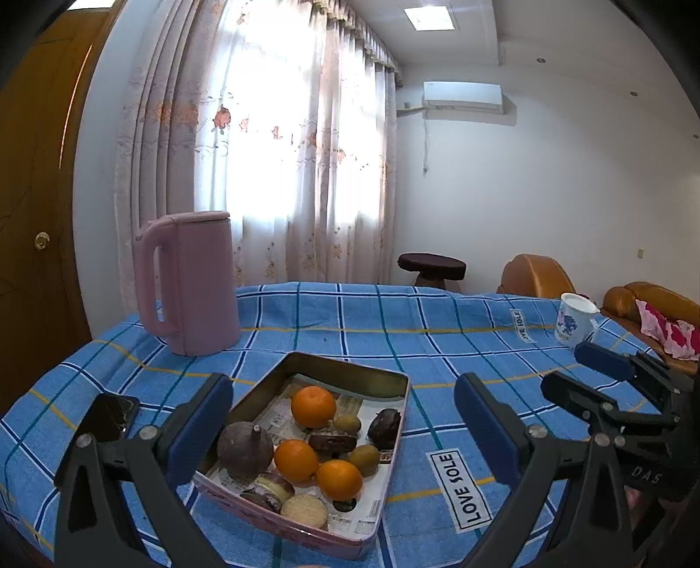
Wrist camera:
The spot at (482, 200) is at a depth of 2.19m.
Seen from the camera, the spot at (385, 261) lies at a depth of 2.61m.
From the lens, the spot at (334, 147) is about 1.52m away.
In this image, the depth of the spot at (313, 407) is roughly 0.24m.
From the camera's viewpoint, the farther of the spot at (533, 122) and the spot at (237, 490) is the spot at (533, 122).
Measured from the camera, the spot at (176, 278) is 0.33m away.
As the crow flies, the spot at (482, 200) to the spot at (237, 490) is 2.71m.
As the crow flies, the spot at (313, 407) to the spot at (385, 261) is 2.46m.
